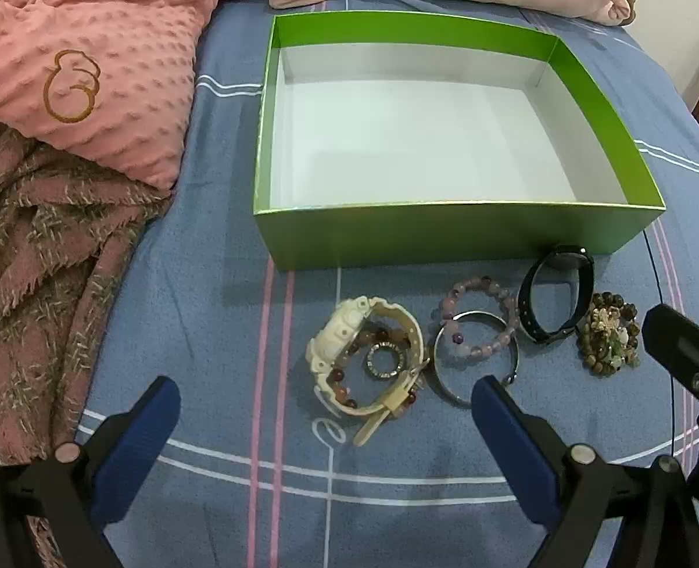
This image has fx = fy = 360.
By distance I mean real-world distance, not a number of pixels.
Kindly provide the distance between the spot at pixel column 559, row 72 and the spot at pixel column 251, row 519.
Answer:
443 mm
So how far away from us is the spot at pixel column 54, row 341 in this picture?
Answer:
174 mm
How much deeper does the spot at pixel column 165, row 211 sit in the image than the spot at pixel column 251, row 519?
Answer:
68 mm
what depth is the spot at pixel column 602, row 164 at
Answer:
235 mm
Give the depth of the spot at pixel column 559, row 72 relative to the camera.
Answer:
260 mm
Can you tell how far the spot at pixel column 390, row 26 is from the camera?
Answer:
247 mm
